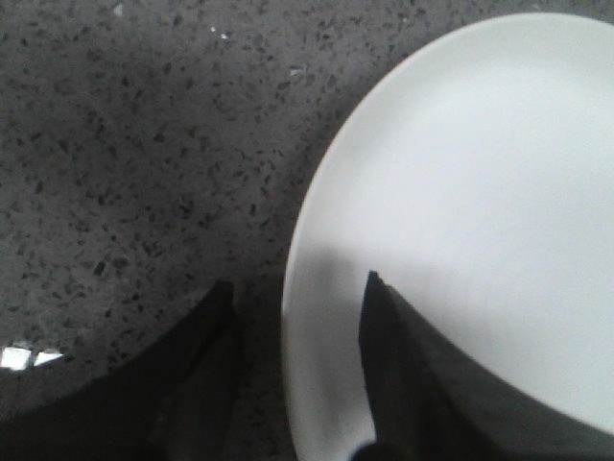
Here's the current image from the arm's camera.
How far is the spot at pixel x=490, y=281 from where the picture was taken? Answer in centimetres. 15.2 cm.
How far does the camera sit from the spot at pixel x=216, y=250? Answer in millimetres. 134 mm.
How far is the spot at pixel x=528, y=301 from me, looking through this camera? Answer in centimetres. 15.5 cm.
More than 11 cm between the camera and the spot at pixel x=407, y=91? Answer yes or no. Yes.
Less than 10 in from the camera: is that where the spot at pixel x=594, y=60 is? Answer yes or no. Yes.
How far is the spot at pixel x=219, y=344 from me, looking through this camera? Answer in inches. 4.0 in.
